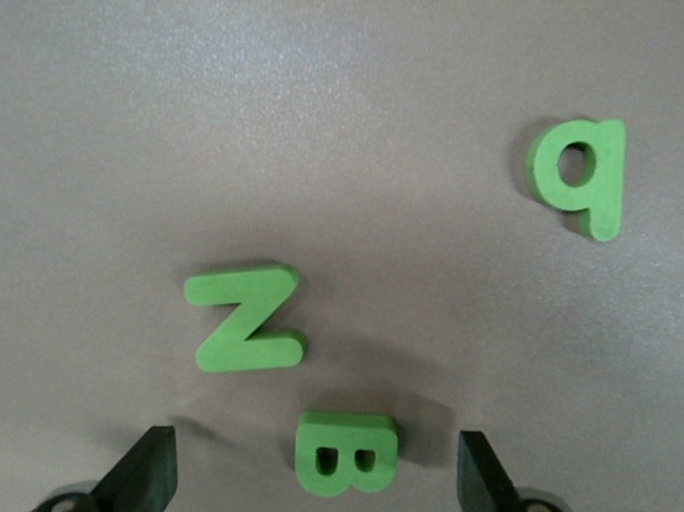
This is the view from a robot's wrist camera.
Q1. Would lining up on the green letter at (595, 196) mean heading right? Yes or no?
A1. yes

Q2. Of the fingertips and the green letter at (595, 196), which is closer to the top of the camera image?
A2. the green letter at (595, 196)

